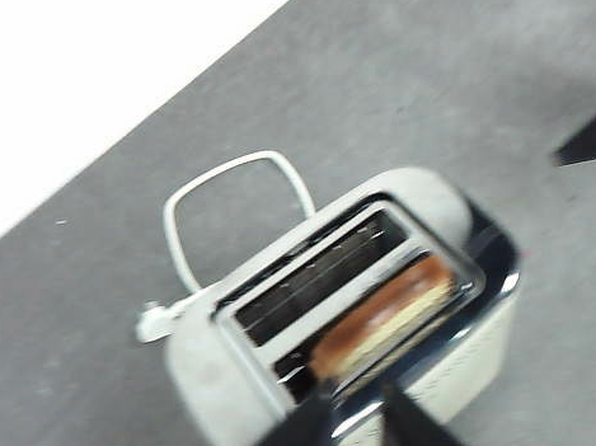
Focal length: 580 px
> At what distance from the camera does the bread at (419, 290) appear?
Estimated at 38.1 centimeters.
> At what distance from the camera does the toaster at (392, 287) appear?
Estimated at 38.4 centimeters.
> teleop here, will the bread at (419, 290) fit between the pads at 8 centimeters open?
Yes
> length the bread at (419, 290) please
Roughly 11.4 centimeters.
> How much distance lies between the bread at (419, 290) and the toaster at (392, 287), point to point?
That's roughly 1.9 centimeters.
